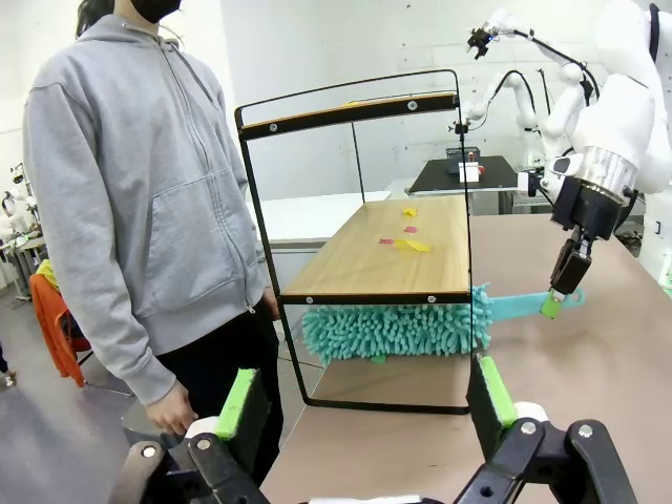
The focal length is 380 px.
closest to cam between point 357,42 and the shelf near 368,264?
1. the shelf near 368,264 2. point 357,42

1

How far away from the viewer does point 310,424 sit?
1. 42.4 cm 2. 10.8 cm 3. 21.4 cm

1

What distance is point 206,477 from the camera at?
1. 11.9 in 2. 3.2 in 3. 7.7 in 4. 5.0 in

2

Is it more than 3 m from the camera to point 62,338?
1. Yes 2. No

2

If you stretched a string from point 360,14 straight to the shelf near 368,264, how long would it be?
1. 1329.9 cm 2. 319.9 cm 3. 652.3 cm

2

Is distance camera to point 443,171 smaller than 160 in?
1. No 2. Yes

2

